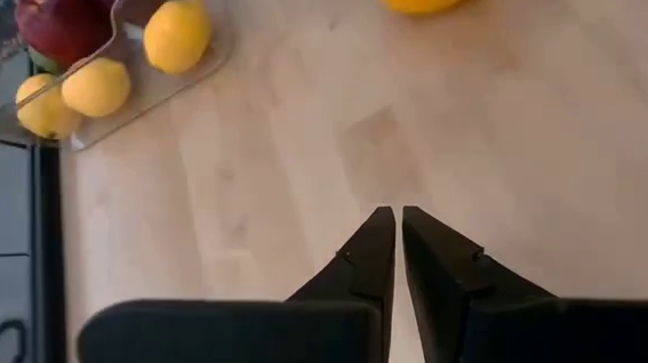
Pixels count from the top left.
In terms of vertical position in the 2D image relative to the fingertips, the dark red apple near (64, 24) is further up.
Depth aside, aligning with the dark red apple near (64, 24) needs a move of 28 cm to the left and 6 cm up.
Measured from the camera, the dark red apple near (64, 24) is 33 cm away.
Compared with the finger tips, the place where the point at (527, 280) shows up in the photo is lower.
